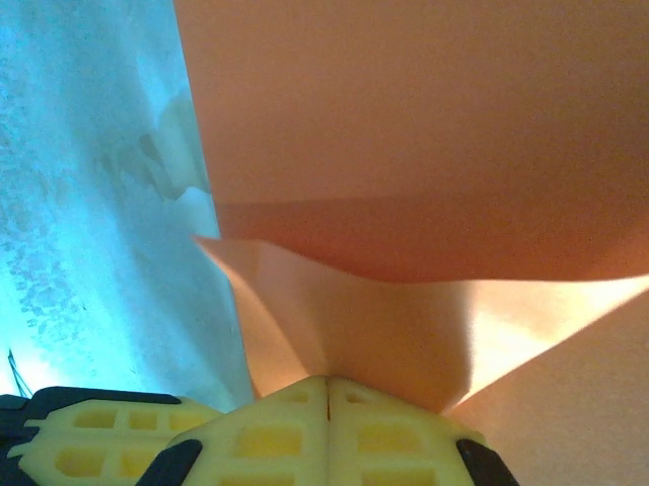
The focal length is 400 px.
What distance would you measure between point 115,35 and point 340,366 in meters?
0.117

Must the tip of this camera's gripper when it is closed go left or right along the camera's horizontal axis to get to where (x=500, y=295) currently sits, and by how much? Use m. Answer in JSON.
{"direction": "right", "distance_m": 0.026}

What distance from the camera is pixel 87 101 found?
0.478 feet

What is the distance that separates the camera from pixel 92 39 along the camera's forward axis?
0.426 ft

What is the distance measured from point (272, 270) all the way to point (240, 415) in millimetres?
34

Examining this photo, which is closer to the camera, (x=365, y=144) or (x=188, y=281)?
(x=365, y=144)

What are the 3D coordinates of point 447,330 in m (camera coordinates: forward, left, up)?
(0.068, -0.021, -0.014)

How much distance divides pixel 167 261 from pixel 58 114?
94 mm

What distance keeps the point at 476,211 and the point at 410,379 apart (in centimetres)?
3.5

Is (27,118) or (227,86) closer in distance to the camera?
(227,86)

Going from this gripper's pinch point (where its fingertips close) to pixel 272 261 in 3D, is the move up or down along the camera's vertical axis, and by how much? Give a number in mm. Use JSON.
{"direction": "up", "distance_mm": 32}

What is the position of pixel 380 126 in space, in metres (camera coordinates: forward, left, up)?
(0.068, -0.010, 0.021)

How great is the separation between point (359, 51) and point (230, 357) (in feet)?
0.315

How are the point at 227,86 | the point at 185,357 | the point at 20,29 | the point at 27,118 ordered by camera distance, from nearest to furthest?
the point at 227,86 < the point at 185,357 < the point at 20,29 < the point at 27,118

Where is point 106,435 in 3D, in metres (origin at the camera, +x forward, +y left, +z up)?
(0.099, 0.054, -0.047)

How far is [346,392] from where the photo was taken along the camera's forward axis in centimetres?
8.1

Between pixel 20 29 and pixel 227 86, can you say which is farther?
pixel 20 29

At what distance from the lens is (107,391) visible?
0.395 ft

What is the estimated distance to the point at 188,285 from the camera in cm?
13.1

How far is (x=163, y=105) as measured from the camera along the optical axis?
11.2 centimetres

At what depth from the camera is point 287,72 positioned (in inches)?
3.07

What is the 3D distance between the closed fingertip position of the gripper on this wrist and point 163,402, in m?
0.058

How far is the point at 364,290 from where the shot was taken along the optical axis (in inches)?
3.07

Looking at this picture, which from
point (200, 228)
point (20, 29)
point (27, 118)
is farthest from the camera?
point (27, 118)

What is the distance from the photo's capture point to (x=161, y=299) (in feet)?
0.486

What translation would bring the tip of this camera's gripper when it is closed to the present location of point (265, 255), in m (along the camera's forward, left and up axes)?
(0.001, 0.015, 0.033)

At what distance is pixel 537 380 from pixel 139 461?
90 millimetres
